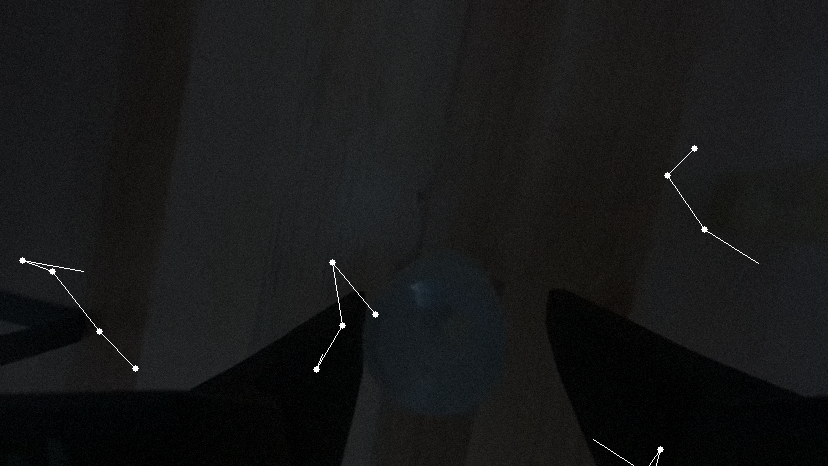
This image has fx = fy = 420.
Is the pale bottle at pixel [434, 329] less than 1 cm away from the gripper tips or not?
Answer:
Nope
